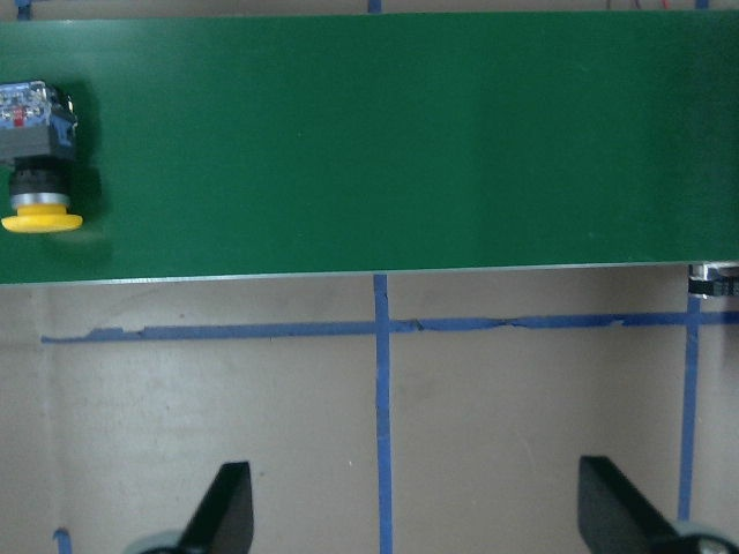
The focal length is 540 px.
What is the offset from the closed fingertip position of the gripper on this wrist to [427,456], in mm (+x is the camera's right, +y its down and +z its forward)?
(32, 82, 259)

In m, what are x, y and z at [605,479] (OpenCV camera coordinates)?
(0.056, 0.049, 0.130)

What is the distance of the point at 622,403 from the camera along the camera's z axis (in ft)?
1.377

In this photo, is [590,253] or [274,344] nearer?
[590,253]

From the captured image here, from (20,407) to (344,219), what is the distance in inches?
11.35

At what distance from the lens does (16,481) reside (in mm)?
403

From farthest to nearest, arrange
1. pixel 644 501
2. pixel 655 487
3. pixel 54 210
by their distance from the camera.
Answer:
pixel 655 487, pixel 54 210, pixel 644 501

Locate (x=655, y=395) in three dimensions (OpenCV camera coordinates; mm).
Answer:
(222, 93, 420)

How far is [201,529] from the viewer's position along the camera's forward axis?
0.367ft

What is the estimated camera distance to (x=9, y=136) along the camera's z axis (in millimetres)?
292

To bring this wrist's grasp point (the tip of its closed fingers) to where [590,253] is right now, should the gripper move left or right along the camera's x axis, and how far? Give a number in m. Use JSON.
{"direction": "right", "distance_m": 0.121}

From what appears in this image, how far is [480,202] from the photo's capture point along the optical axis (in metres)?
0.322

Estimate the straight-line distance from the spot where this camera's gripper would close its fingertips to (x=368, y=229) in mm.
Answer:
183

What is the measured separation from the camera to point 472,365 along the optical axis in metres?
0.411

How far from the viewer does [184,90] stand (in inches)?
12.29

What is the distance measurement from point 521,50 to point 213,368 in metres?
0.303

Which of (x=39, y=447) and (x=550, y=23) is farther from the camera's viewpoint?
(x=39, y=447)

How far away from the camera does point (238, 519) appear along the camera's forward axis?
0.130m

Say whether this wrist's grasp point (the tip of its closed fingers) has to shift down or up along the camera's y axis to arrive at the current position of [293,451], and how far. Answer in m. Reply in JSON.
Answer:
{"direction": "down", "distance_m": 0.077}

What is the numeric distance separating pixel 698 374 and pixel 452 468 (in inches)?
8.11

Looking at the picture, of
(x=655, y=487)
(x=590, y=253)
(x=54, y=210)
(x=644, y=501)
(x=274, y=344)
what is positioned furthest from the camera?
(x=655, y=487)

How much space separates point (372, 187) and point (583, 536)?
223 mm

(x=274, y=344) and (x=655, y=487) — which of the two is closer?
(x=274, y=344)

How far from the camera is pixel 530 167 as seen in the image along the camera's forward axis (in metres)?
0.322

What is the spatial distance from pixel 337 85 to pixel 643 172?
0.627 feet

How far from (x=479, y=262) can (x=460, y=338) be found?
0.101m

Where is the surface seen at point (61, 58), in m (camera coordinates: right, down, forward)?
(-0.179, -0.126, 0.308)
